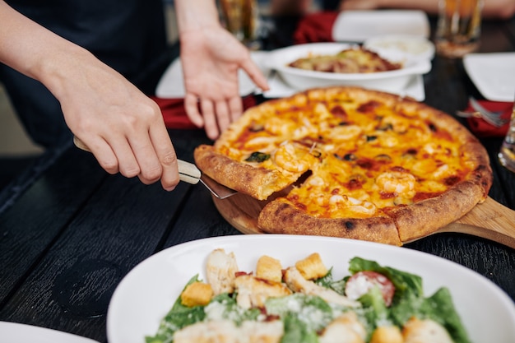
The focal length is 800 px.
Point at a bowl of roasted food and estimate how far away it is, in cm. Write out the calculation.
Location: (343, 67)
Endpoints: (267, 62), (429, 71)
Apparent span = √((429 - 267)² + (71 - 62)²) = 162 px
Real span ≈ 25.0 cm
Distance = focal length · real span / apparent span = 800 · 25.0 / 162 = 123.5 cm
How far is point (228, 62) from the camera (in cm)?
115.7
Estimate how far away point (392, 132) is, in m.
1.053
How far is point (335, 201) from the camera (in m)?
0.898
